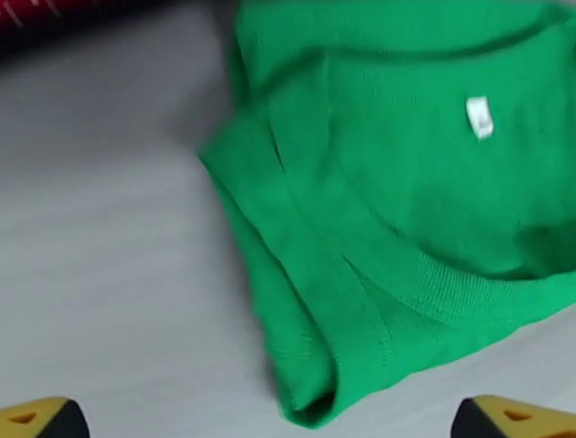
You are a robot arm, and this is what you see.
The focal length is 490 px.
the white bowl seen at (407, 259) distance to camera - no white bowl visible
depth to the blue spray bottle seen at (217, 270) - no blue spray bottle in view
the point at (378, 268) camera range - 0.199 m
